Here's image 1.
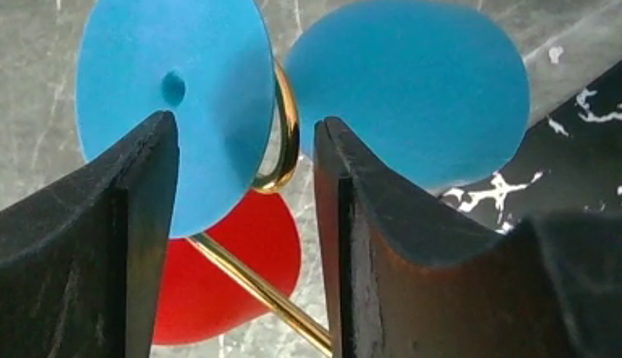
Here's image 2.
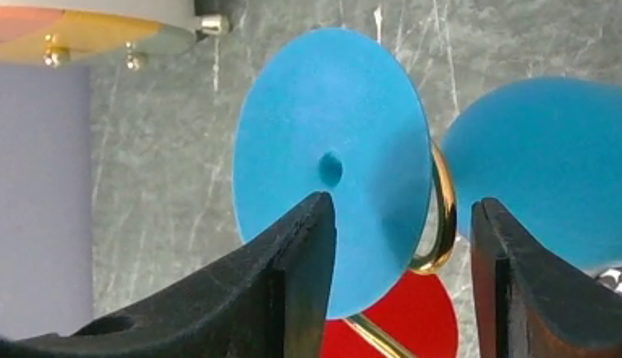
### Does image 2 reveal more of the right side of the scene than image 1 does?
no

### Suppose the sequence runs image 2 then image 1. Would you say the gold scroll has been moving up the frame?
yes

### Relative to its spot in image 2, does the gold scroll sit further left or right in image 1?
left

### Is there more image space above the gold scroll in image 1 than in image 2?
no

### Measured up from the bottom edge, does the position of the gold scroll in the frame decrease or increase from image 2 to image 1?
increase

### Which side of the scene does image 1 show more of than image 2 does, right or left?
right

